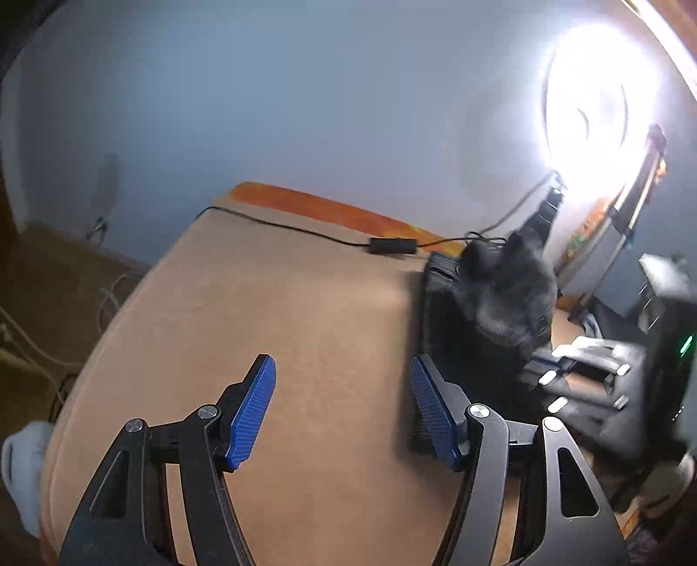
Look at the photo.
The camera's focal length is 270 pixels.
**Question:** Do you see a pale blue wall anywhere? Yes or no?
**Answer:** yes

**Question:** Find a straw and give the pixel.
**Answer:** not in view

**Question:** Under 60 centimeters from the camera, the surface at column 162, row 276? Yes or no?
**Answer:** yes

